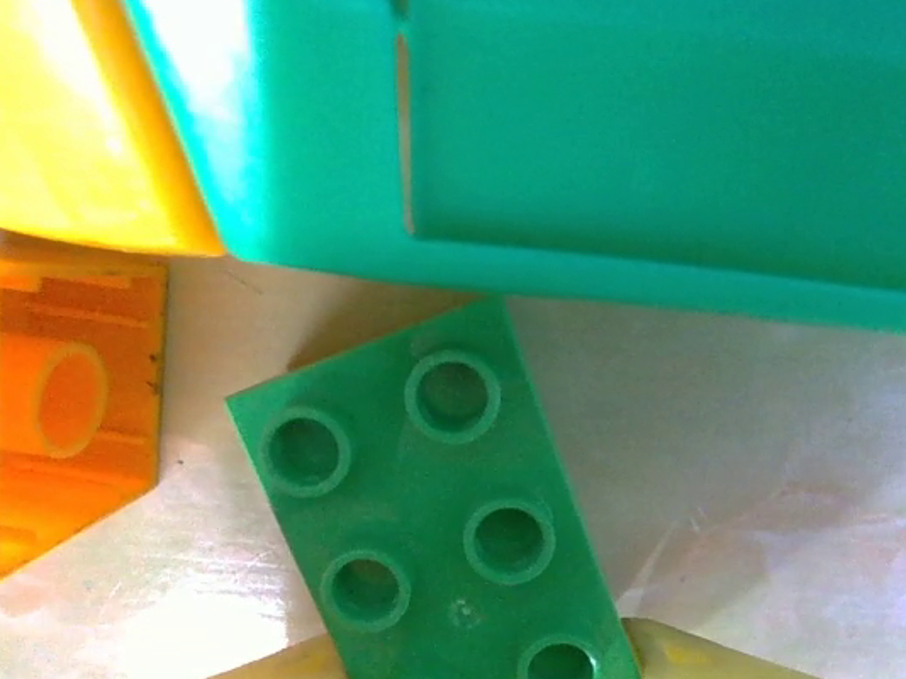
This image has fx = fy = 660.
Operator: If the robot picked up the green six-stud brick @ [436, 550], which horizontal direction would it need to carry it to reach the green container @ [699, 143]?
Robot: right
Operator: The green container @ [699, 143] is the target. Does the green six-stud brick @ [436, 550] need to go farther from the camera or closer to it to reach it? Answer with one word.
Robot: closer
Operator: To move away from the green six-stud brick @ [436, 550], should the gripper go up or down in the image?
Robot: down
Operator: Which way in the image, up or down, should the robot move the green six-stud brick @ [436, 550] to put it at the green container @ [699, 143]?
Robot: up
